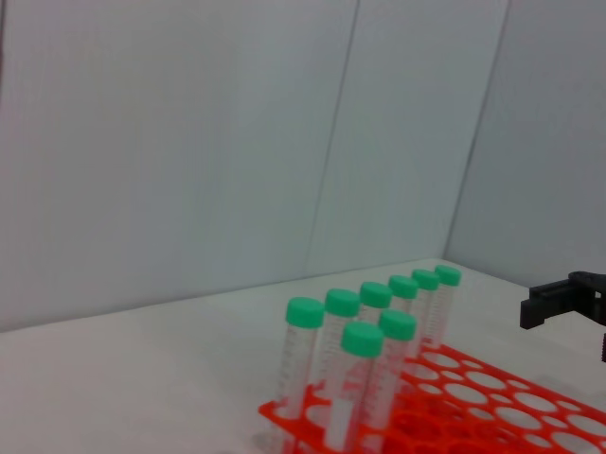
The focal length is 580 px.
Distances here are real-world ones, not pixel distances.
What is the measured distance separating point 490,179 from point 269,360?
610 mm

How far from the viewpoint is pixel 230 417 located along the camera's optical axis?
16.01 inches

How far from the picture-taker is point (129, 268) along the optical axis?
0.545 metres

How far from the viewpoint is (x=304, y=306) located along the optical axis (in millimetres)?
307

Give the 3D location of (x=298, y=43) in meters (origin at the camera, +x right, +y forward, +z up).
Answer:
(0.002, 0.609, 0.197)

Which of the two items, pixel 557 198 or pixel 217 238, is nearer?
pixel 217 238

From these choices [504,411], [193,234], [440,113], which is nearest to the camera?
[504,411]

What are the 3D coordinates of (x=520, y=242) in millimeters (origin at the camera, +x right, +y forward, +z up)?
(363, 943, -21)

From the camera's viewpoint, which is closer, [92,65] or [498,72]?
[92,65]

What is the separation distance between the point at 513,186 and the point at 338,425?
74.5cm

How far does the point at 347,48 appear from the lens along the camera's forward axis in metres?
0.668

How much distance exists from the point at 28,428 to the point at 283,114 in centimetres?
39.8

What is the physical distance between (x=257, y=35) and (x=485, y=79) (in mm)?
502

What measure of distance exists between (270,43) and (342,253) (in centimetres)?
32.2

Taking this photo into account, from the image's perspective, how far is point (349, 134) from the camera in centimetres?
72.4

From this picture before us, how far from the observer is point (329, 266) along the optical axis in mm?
788

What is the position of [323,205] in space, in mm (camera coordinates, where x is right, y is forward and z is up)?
(34, 734, 31)

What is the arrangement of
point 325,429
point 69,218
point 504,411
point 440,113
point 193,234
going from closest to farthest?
point 325,429, point 504,411, point 69,218, point 193,234, point 440,113

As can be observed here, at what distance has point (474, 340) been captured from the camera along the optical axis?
2.156 ft

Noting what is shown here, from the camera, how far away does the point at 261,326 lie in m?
0.574

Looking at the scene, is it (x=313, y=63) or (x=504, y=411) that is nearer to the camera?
(x=504, y=411)

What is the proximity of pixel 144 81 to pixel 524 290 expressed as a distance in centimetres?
68.7

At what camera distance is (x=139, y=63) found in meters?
0.487
